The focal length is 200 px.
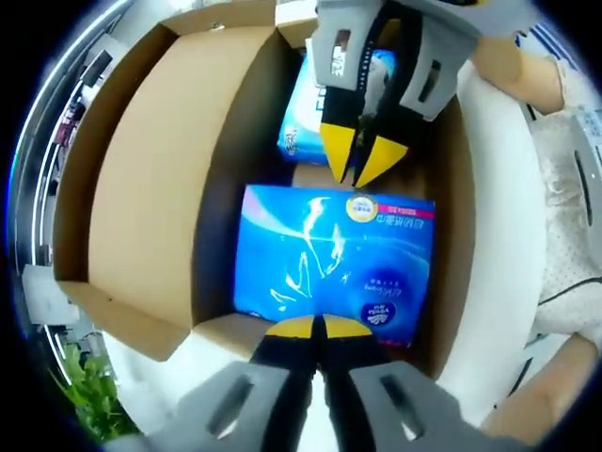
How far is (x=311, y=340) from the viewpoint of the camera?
80 mm

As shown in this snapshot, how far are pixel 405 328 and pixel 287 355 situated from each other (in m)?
0.08

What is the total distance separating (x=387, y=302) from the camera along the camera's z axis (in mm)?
108

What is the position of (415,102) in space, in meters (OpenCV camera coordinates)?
(0.052, -0.066, 0.078)

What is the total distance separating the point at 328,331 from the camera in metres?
0.09

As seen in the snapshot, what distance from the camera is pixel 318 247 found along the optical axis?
0.12 metres

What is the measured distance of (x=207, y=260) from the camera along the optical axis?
0.390ft

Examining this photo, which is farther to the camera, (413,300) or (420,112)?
(413,300)

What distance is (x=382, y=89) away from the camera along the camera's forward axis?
12.3 cm

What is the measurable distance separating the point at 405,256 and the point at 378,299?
3.1 cm

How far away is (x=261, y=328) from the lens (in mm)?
117

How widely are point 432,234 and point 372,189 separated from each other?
7.9cm

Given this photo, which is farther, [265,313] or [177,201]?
[265,313]

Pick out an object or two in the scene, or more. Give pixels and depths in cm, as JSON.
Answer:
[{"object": "blue tissue pack", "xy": [334, 264], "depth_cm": 11.8}]

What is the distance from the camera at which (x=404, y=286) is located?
0.349 ft

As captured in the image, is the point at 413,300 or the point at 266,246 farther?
the point at 266,246

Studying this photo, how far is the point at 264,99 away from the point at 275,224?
119 millimetres

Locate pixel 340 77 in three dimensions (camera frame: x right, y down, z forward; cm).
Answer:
(1.3, -7.4, 7.6)
